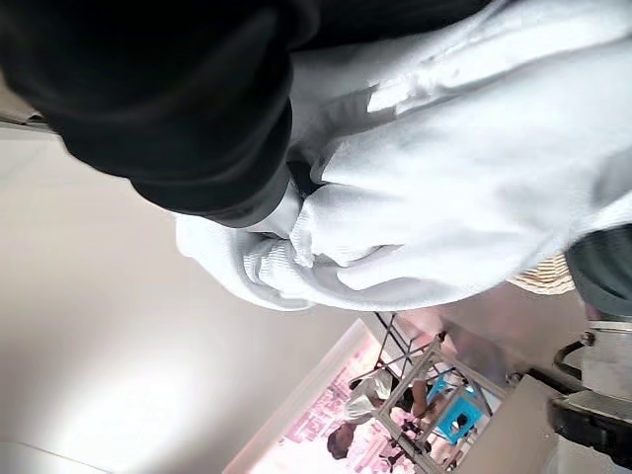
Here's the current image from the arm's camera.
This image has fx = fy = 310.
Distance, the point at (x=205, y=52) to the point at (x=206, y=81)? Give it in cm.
around 1.0 centimeters
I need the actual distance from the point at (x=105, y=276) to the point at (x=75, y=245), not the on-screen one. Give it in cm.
around 16.0 centimeters
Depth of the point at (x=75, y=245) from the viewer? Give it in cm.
around 120.7 centimeters
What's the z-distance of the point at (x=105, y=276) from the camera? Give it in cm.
around 128.5 centimeters
